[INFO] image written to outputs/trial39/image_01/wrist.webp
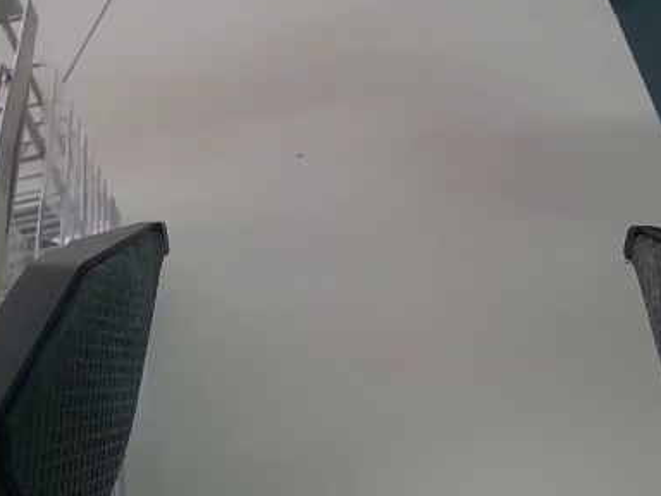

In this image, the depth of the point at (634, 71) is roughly 17 inches.
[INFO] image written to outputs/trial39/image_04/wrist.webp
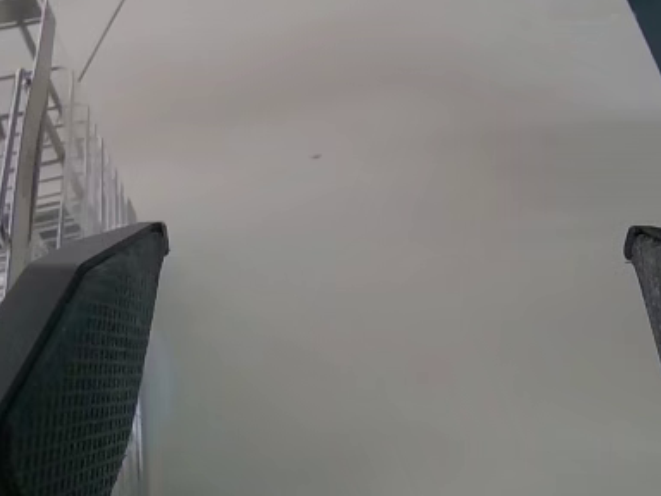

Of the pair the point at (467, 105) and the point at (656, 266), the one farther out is the point at (467, 105).
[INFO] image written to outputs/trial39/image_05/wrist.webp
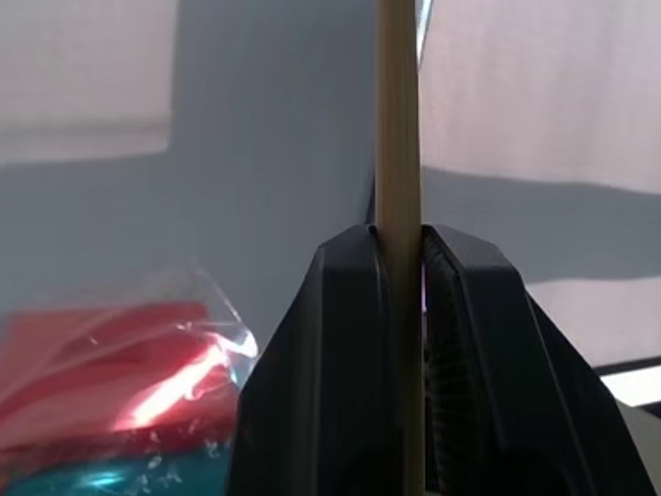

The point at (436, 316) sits 3 inches from the camera.
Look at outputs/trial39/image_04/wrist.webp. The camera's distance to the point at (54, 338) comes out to 3 inches.
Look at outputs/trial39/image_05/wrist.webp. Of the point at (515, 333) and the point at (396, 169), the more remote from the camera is the point at (396, 169).
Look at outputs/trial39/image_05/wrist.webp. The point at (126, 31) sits 27 inches from the camera.
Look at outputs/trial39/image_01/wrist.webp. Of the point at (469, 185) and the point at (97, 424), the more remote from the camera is the point at (469, 185).
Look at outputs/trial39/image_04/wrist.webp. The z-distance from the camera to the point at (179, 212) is 14 inches.
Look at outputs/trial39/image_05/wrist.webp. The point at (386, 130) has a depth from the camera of 4 inches.
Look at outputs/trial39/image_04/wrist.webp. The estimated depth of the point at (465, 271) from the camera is 13 inches.
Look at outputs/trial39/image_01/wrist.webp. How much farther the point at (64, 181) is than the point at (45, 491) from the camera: 7 inches.
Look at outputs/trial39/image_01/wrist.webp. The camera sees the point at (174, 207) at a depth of 14 inches.
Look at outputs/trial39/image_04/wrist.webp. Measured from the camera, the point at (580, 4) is 19 inches away.
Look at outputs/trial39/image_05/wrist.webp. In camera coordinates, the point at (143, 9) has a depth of 27 inches.
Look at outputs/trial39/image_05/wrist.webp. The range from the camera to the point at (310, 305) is 3 inches.
